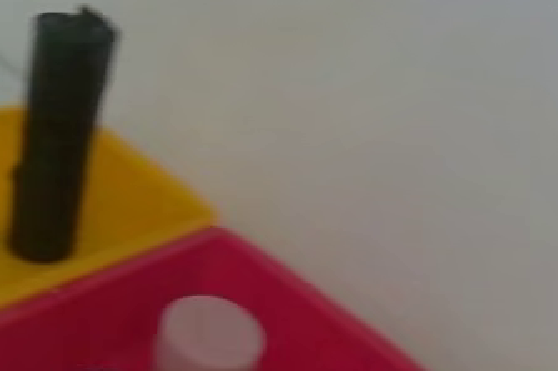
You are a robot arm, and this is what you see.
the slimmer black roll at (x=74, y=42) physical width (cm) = 4.0
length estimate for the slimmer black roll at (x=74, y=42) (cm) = 16.3
